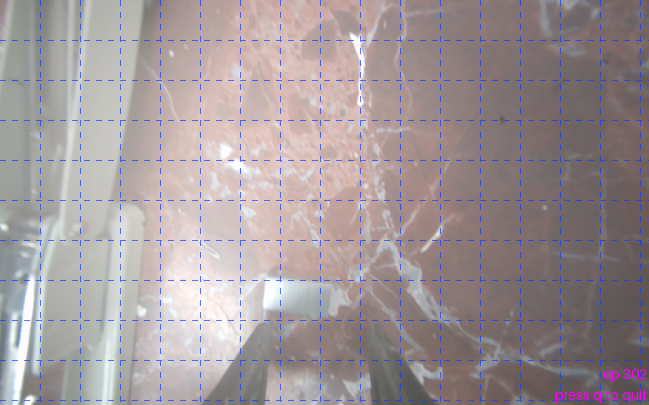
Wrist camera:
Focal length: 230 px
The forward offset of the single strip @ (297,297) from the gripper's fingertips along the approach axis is 8mm.
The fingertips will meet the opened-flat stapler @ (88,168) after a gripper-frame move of 70mm left, 65mm up and 8mm forward.
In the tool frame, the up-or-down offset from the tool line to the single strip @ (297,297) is 11mm up.
